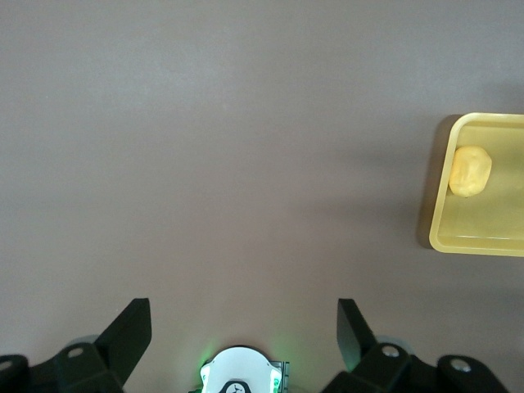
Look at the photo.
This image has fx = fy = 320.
How far is the yellow potato from where the picture was taken? [cm] Format: JSON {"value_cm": 53.5}
